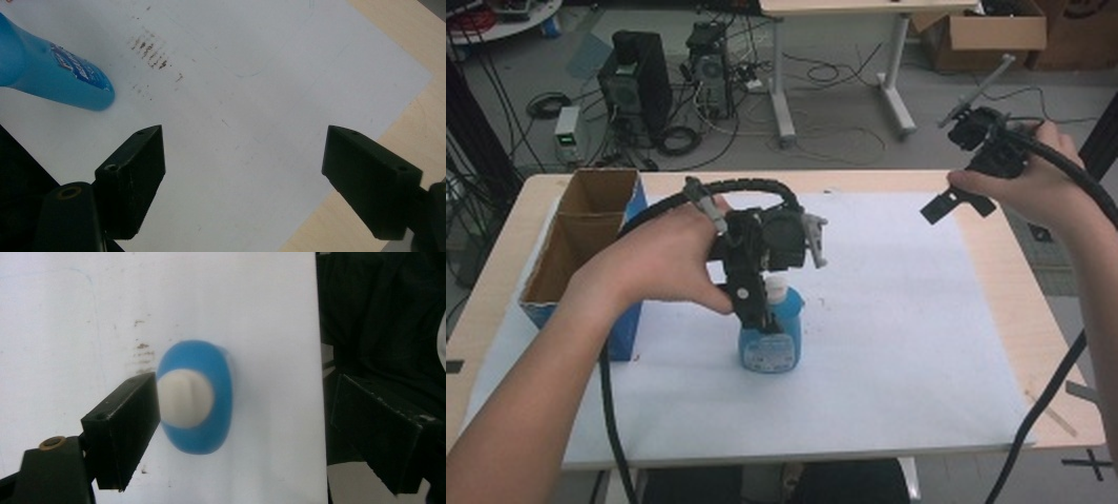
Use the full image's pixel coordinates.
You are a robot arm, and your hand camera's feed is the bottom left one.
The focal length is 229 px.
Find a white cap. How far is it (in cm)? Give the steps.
Location: (185, 398)
Endpoints: (183, 369), (189, 428)
Apparent size = sqrt((189 - 183)^2 + (428 - 369)^2) = 59 px
Physical size: about 3.3 cm
Depth = focal length * physical size / apparent size = 229 * 3.3 / 59 = 12.8 cm
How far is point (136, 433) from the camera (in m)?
0.082
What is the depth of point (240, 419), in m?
0.315
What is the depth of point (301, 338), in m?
0.301
